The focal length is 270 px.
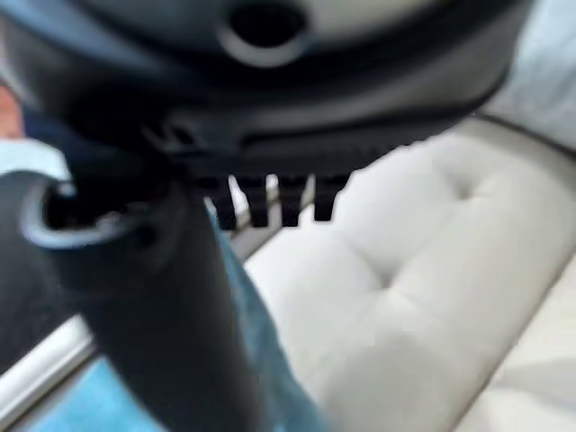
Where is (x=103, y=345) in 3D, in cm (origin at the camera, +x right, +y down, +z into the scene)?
(-5.0, 3.2, 7.4)

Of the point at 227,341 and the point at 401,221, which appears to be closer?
the point at 227,341

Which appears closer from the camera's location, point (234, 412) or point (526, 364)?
point (234, 412)

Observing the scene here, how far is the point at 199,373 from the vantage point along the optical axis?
88 millimetres

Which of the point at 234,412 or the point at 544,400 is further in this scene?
the point at 544,400

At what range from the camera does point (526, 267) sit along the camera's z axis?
382 millimetres

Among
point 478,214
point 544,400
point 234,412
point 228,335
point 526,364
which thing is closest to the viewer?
point 228,335

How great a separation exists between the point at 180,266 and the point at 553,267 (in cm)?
51.9

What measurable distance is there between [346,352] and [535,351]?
231 millimetres

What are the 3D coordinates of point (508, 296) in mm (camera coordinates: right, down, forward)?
(300, 97, 369)

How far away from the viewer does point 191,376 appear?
0.287 feet

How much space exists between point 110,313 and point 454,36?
0.296 ft

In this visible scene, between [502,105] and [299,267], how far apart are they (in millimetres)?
451

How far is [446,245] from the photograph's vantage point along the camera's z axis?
1.319ft

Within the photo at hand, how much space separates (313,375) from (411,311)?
0.509ft

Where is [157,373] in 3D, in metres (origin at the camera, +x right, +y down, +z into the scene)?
(-0.039, 0.044, 0.082)

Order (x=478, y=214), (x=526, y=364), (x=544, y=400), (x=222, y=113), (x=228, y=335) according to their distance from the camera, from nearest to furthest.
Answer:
(x=222, y=113), (x=228, y=335), (x=544, y=400), (x=526, y=364), (x=478, y=214)

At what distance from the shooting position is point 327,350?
0.350m

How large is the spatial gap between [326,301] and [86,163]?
0.358 meters

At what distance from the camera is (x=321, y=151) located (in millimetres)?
64

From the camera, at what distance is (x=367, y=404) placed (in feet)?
1.050

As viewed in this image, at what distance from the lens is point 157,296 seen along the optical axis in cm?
6.9

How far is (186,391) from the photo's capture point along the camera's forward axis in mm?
90
